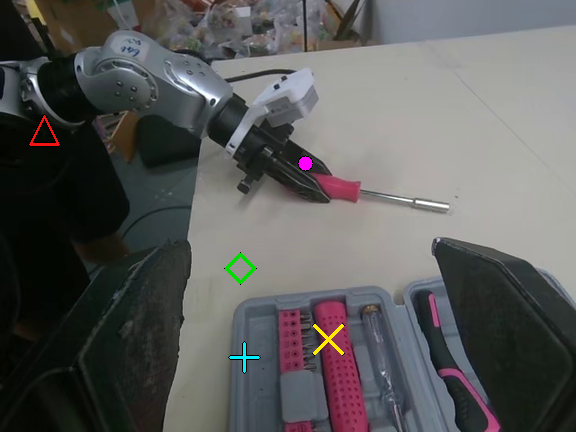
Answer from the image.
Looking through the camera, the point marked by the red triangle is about 32.7 cm away.
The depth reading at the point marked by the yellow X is 25.2 cm.
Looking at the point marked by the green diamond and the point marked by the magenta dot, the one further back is the point marked by the magenta dot.
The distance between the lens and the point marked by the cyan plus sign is 24.9 cm.
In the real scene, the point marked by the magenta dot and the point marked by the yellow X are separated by 19.3 cm, point to point.
